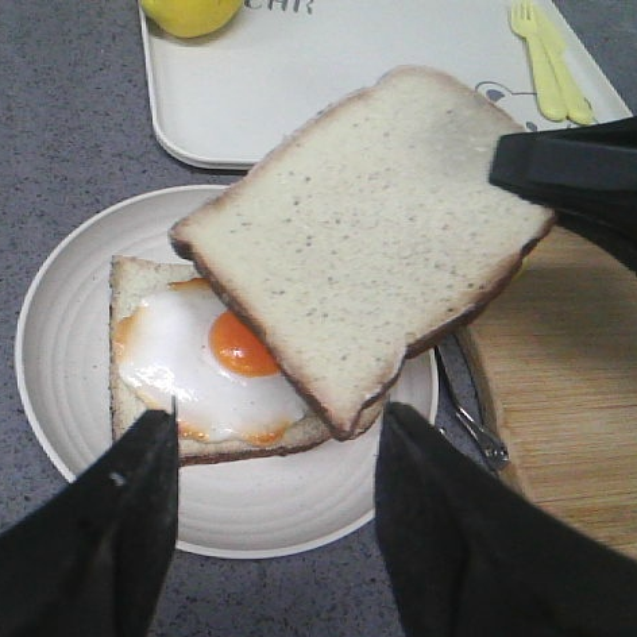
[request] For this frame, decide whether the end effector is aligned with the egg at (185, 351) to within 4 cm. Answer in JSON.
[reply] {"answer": false}
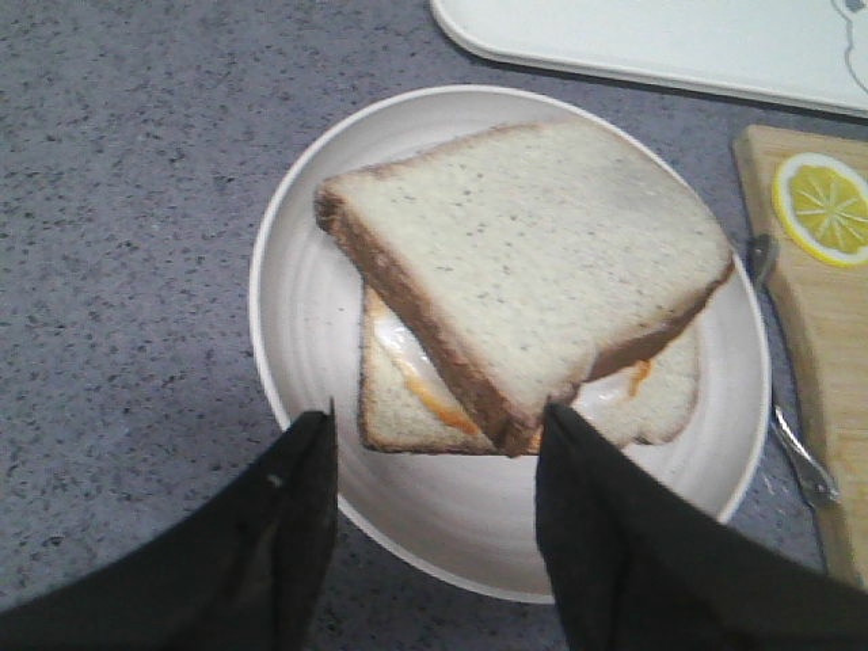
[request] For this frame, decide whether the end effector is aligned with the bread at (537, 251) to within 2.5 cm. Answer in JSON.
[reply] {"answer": false}
